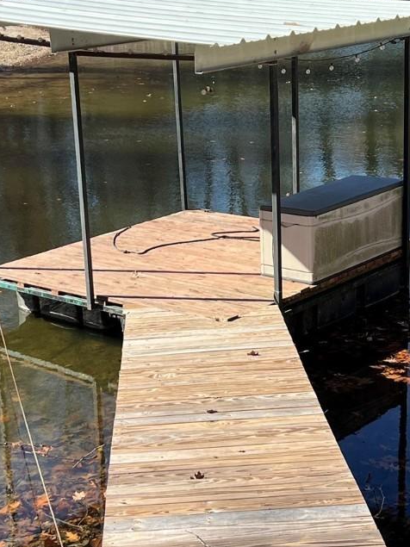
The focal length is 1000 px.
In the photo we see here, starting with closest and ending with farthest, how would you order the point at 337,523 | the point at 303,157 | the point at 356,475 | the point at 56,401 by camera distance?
the point at 337,523, the point at 356,475, the point at 56,401, the point at 303,157

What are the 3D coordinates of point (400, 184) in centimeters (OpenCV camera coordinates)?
(199, -90, 1016)

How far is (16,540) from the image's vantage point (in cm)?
620

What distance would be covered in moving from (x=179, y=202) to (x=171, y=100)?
873 centimetres

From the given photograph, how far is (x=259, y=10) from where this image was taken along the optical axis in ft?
31.2

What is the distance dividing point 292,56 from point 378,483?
3319 millimetres

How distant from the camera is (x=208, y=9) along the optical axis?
9.40m

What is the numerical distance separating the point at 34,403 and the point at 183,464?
2.85 metres

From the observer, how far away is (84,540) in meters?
6.17

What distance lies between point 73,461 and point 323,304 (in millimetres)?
3255

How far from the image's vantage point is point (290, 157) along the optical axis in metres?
16.3

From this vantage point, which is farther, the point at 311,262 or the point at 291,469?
the point at 311,262

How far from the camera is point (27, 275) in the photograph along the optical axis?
9.73m

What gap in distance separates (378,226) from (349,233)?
2.02 ft

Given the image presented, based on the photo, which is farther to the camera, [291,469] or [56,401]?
[56,401]

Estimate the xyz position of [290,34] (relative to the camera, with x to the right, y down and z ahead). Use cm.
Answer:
(65, -181, 752)

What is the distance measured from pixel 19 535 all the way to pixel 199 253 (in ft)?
14.9

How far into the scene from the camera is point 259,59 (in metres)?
7.24

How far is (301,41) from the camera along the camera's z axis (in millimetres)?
7733

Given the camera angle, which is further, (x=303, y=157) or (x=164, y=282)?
(x=303, y=157)

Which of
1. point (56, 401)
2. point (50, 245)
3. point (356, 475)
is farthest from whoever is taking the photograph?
point (50, 245)

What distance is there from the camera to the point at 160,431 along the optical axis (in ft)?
20.4

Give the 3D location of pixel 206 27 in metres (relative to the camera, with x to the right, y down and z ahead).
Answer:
(0.01, -1.92, 7.76)
